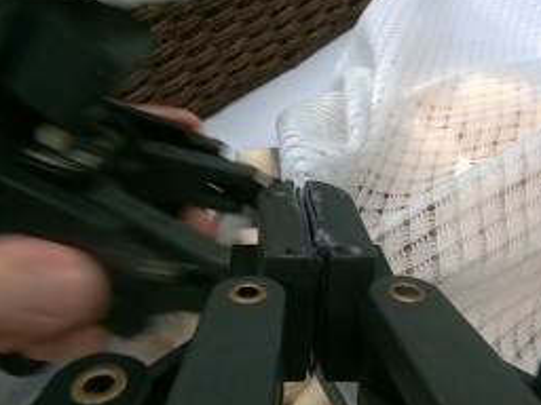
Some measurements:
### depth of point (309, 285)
Along the camera's viewing axis, point (309, 285) is 0.082 m out.

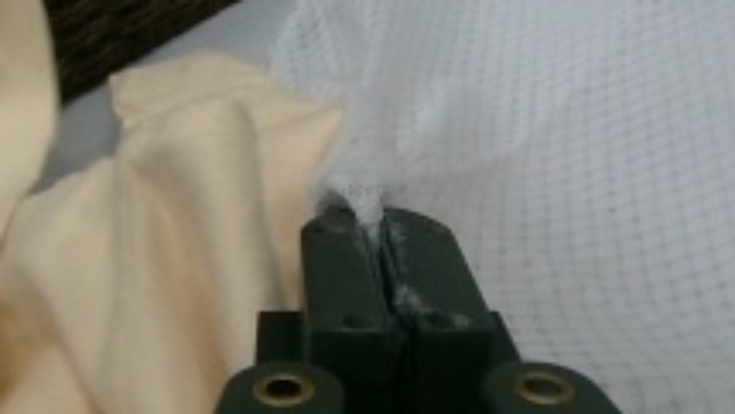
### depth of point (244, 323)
Along the camera's viewing axis, point (244, 323) is 0.132 m out.

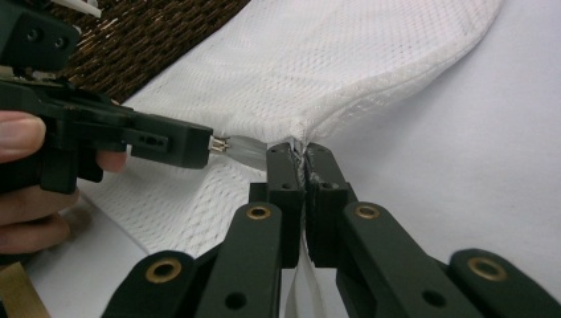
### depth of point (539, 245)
Along the camera's viewing axis, point (539, 245) is 0.111 m out.

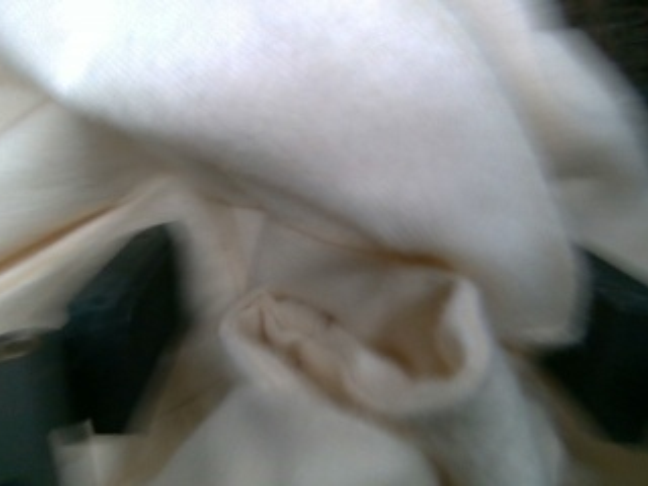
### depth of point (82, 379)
Along the camera's viewing axis, point (82, 379) is 0.066 m out.

